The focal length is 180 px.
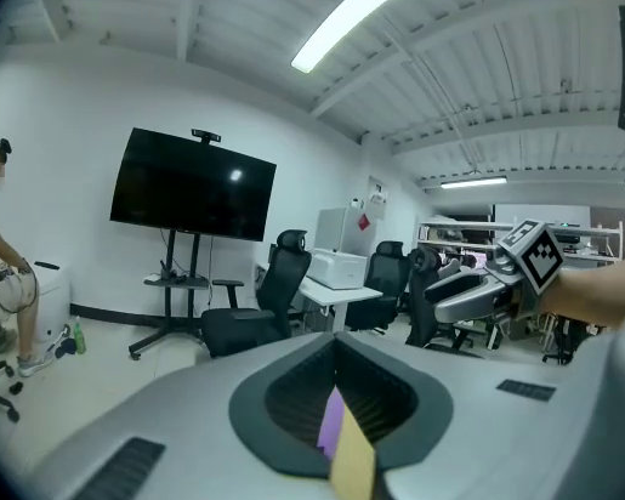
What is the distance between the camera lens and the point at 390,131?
12.098 ft

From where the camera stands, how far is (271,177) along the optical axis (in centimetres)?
222.3

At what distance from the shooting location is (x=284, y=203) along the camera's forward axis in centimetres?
318.2

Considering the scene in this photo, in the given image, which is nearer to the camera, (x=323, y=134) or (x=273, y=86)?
(x=273, y=86)

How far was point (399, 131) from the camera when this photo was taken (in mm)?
3561

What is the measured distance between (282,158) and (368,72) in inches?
78.78

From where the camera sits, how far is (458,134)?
2574 mm

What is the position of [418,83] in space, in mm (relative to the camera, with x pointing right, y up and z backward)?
(1694, 2844, -2068)

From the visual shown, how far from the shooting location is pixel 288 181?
318.1 centimetres

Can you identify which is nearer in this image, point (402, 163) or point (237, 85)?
point (237, 85)

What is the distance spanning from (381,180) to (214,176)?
378.2 centimetres

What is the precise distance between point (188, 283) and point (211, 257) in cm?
75.9

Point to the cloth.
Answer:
[331,422]

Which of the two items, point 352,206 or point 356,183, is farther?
point 356,183

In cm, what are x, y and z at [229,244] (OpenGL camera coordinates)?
(-121.0, 7.2, -261.5)

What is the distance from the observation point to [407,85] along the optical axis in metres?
2.206

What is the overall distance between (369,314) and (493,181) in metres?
4.819

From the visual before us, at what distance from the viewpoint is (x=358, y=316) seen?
2.193 metres
